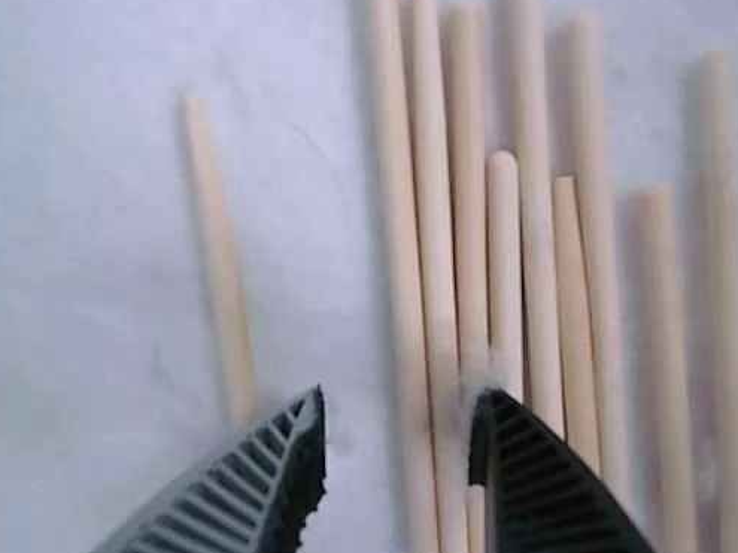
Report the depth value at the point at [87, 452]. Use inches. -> 5.3 in.
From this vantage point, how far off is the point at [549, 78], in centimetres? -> 12.3 cm.
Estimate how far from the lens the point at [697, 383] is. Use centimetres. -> 12.9 cm.
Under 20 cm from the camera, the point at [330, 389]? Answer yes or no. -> Yes.
